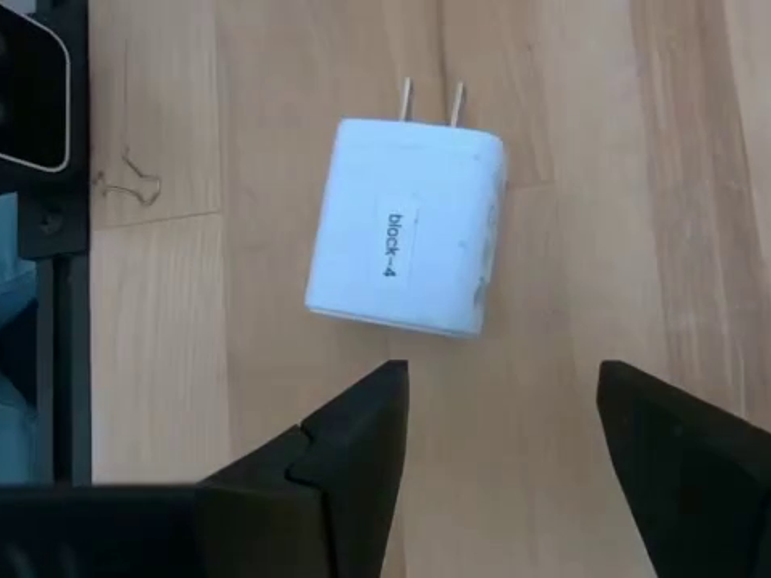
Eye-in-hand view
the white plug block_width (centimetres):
4
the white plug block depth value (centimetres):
11
